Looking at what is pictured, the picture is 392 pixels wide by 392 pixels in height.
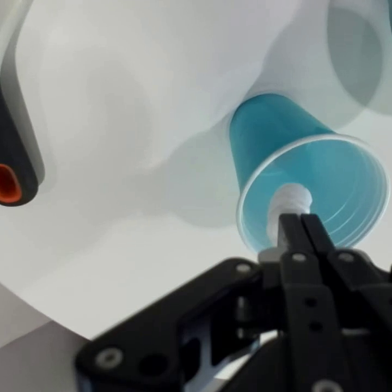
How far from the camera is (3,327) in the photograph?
3.002 ft

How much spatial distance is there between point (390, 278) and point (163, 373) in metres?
0.074

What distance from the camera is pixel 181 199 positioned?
1.166 feet

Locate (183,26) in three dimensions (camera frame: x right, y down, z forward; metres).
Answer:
(-0.008, -0.117, 0.277)

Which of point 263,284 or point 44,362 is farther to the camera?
point 44,362

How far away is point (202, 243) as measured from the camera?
38.5 cm

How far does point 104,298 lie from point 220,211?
148 millimetres

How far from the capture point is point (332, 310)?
0.092m

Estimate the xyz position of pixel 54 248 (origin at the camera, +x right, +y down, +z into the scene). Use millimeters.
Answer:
(-124, 46, 363)

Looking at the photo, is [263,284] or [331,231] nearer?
[263,284]

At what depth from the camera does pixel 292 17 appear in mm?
281

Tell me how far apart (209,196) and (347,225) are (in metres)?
0.132

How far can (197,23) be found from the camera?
0.909 feet

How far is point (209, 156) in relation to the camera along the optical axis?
33.6 cm

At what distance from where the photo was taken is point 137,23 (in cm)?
27.4

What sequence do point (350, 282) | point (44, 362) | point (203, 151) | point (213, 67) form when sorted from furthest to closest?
1. point (44, 362)
2. point (203, 151)
3. point (213, 67)
4. point (350, 282)

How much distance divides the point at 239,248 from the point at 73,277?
160 mm

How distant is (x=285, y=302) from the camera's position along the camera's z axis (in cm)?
9.6

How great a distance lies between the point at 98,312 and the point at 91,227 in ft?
0.341

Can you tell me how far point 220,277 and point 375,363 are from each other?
4.6cm

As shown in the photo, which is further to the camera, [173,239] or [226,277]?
[173,239]

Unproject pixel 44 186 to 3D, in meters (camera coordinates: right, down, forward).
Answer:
(-0.120, -0.007, 0.331)

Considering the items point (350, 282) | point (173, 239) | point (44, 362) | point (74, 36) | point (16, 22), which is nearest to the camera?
point (350, 282)
